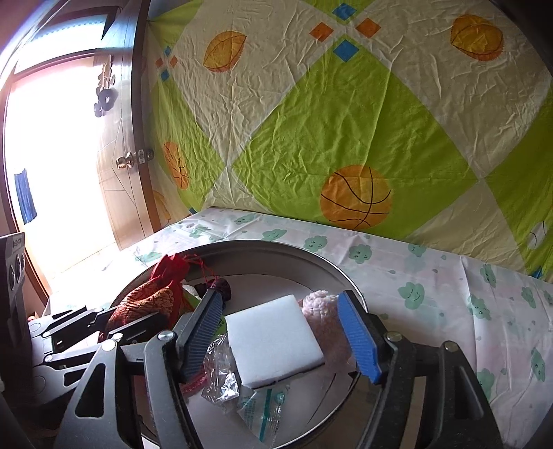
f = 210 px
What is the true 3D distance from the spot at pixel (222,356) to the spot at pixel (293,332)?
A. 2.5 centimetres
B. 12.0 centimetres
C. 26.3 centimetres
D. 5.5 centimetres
D.
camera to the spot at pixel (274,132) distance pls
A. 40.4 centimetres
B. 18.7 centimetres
A.
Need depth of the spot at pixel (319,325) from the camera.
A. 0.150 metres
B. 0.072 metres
A.
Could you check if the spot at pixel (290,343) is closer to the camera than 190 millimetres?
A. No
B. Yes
B.
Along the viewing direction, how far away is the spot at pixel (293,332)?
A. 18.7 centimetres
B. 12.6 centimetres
B.
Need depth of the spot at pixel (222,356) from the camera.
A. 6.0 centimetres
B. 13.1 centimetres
B.
